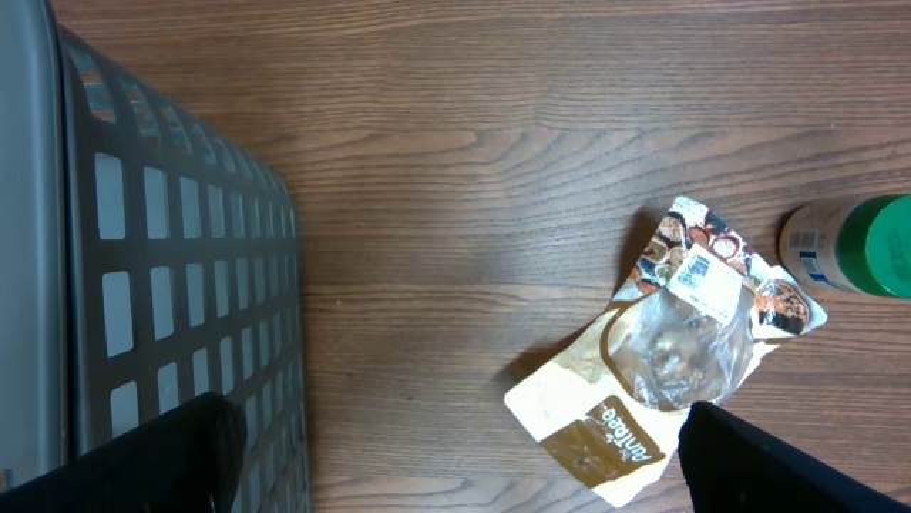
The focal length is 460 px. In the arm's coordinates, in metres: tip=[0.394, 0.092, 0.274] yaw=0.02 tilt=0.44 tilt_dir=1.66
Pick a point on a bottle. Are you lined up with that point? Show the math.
Bottle: pixel (846, 235)
Going straight down, the gripper lands at: (467, 293)
Error right in the picture ≈ 0.242 m
Error up in the picture ≈ 0.046 m
Picture right, in the arm's axes = (cos(yaw), sin(yaw)) = (cos(0.02), sin(0.02)) = (1.000, 0.020)
Picture up, in the arm's axes = (-sin(yaw), cos(yaw)) = (-0.020, 1.000)
Move = error right × picture right + error up × picture up = 0.242 × (1.000, 0.020) + 0.046 × (-0.020, 1.000) = (0.241, 0.051) m
New position = tip + move = (0.394, 0.092) + (0.241, 0.051) = (0.635, 0.143) m
Length of the move = √(0.241² + 0.051²) = 0.246 m
Lined up (within 0.02 m)? 0.246 ≥ 0.02, so no
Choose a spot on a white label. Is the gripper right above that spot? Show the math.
White label: pixel (706, 284)
Going straight down, the gripper lands at: (467, 293)
Error right in the picture ≈ 0.166 m
Error up in the picture ≈ 0.013 m
Picture right, in the arm's axes = (cos(yaw), sin(yaw)) = (cos(0.02), sin(0.02)) = (1.000, 0.020)
Picture up, in the arm's axes = (-sin(yaw), cos(yaw)) = (-0.020, 1.000)
Move = error right × picture right + error up × picture up = 0.166 × (1.000, 0.020) + 0.013 × (-0.020, 1.000) = (0.166, 0.016) m
New position = tip + move = (0.394, 0.092) + (0.166, 0.016) = (0.560, 0.108) m
Length of the move = √(0.166² + 0.016²) = 0.167 m
Lined up (within 0.02 m)? 0.167 ≥ 0.02, so no
